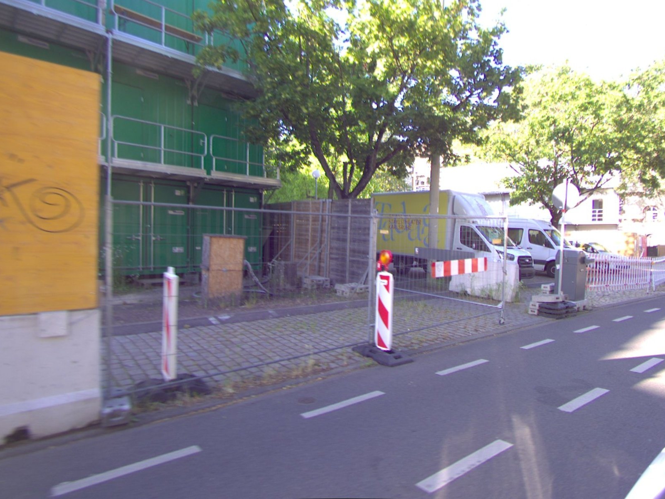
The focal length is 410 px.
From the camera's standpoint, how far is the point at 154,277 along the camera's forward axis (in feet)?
42.7

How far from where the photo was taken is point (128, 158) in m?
9.97

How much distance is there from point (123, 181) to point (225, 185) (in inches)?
116

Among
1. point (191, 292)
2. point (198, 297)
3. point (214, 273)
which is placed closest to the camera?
point (214, 273)

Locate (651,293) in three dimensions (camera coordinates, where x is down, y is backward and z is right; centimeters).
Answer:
(141, -1349, 1068)

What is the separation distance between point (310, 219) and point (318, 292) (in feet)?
10.1

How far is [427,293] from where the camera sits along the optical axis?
11492 millimetres

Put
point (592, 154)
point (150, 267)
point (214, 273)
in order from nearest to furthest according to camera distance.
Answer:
point (214, 273) → point (150, 267) → point (592, 154)

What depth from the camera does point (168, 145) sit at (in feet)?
38.5

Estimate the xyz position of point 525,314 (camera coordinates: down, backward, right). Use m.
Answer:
(1.39, -9.01, 4.28)

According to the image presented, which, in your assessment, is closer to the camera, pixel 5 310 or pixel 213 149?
pixel 5 310

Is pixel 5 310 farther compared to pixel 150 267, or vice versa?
pixel 150 267

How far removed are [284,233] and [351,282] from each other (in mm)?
4200

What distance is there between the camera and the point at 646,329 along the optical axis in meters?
7.44

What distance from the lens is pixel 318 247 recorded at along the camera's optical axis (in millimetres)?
12572

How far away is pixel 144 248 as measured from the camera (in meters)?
11.4

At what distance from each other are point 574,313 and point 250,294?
7.51 m

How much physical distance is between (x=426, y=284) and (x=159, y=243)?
801 centimetres

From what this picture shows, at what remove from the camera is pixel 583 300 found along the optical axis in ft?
32.3

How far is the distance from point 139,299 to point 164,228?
10.4 feet

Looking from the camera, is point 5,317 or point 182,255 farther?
point 182,255

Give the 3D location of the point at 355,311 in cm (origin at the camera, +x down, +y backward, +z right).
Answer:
(123, -860, 49)

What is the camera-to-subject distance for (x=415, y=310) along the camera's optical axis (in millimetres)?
9108
